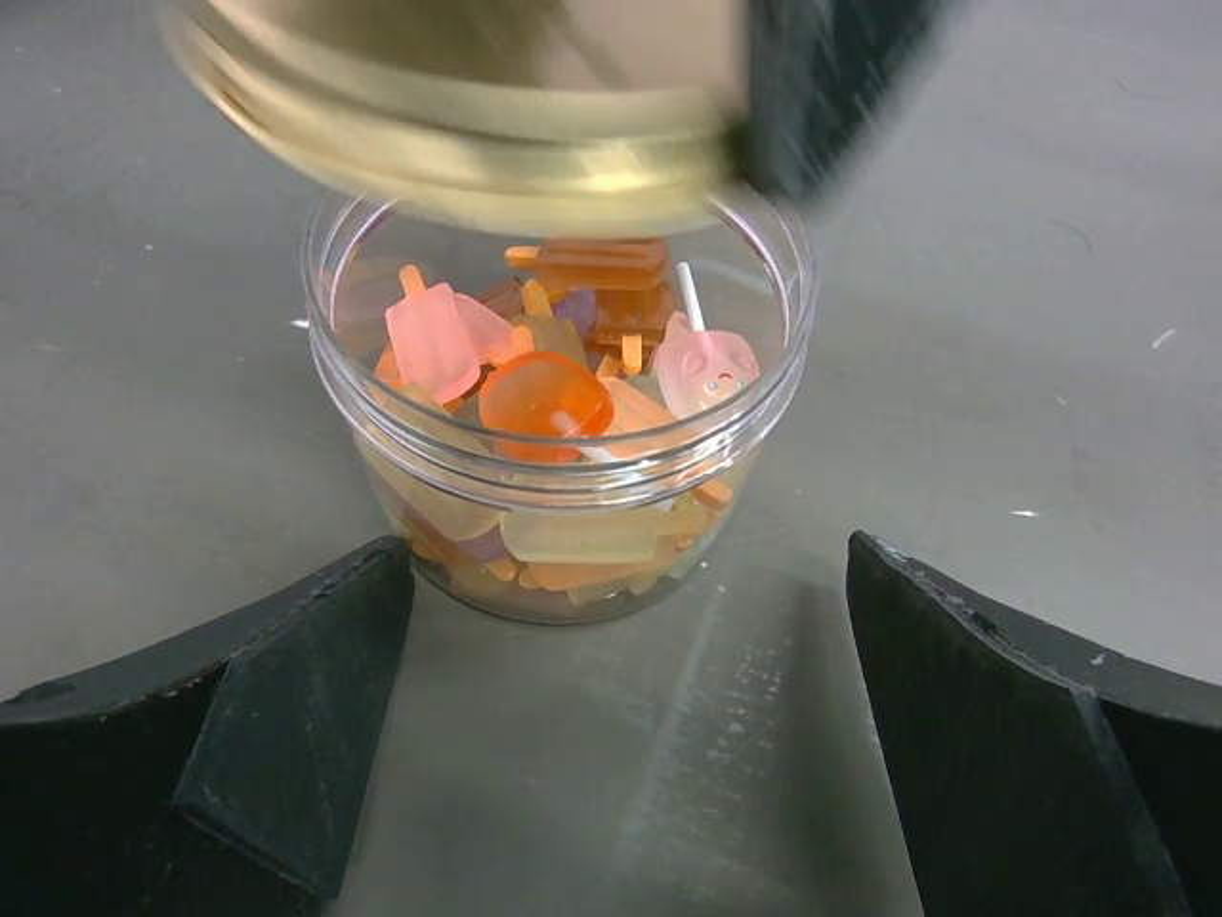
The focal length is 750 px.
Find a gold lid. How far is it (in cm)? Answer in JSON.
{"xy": [506, 115], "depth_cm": 7.1}
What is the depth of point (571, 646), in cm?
14.7
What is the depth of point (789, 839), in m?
0.132
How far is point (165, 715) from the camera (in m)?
0.072
